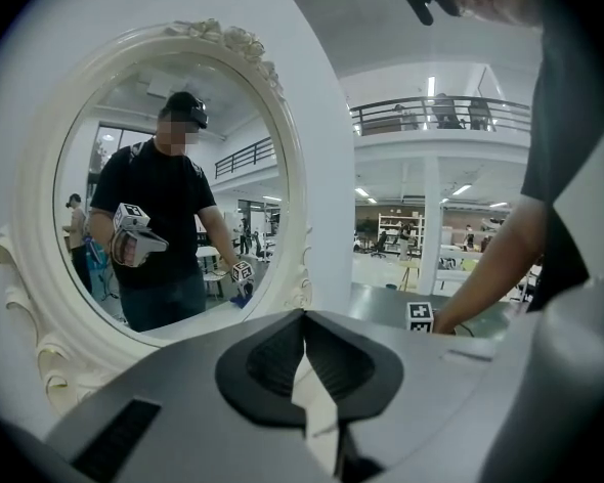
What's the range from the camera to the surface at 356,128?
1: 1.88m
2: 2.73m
2
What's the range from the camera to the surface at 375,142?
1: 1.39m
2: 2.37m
2
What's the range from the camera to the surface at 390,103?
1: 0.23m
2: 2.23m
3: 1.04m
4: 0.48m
2
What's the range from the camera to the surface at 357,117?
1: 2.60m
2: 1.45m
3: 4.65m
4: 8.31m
1
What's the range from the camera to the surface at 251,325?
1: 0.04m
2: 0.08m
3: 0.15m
2
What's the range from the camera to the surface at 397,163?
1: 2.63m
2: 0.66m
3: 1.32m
1
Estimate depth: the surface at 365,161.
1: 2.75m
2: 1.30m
1
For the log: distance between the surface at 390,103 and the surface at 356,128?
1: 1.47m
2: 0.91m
2
